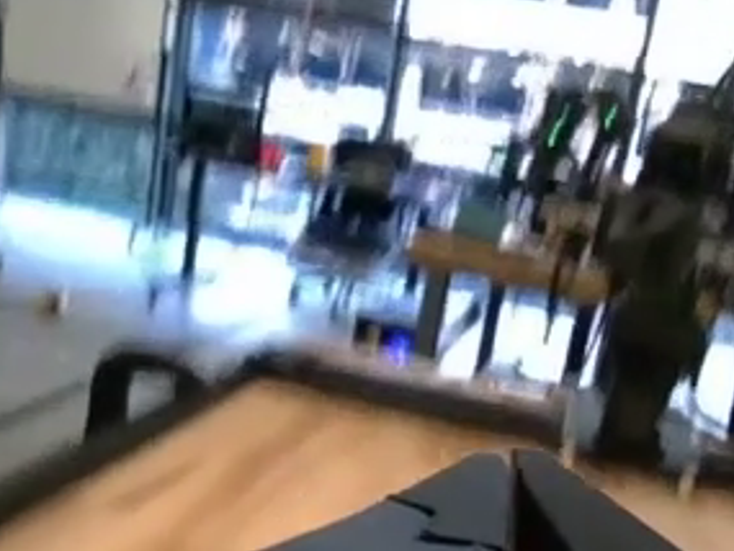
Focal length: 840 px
**Determine whether pixel x=506, y=323 or pixel x=94, y=101 is closer to the camera.**
Pixel x=506, y=323 is closer to the camera.

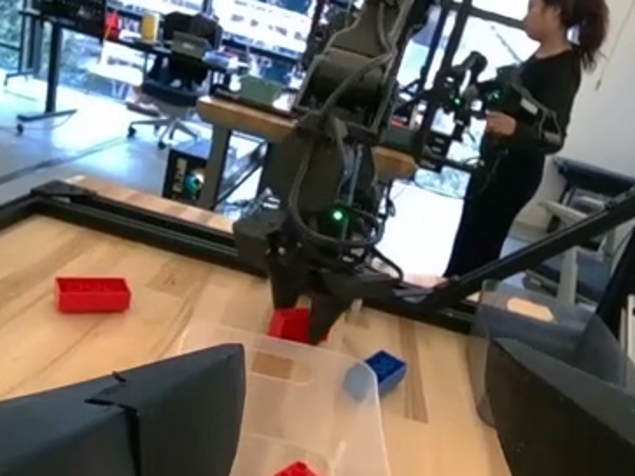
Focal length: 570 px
**Determine whether pixel x=102, y=7 or pixel x=385, y=326 is closer to the camera.**
Pixel x=385, y=326 is closer to the camera.

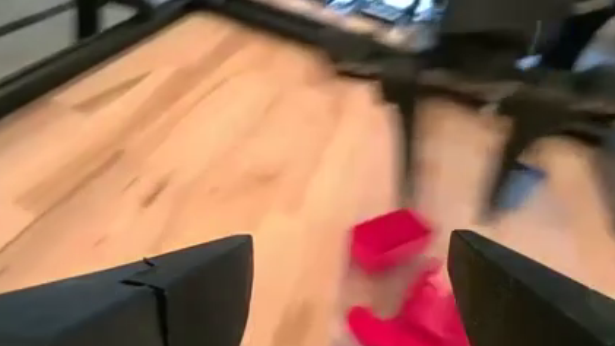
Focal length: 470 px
**Determine whether pixel x=513, y=329 or pixel x=193, y=183 is closer to the camera.**
Pixel x=513, y=329 is closer to the camera.

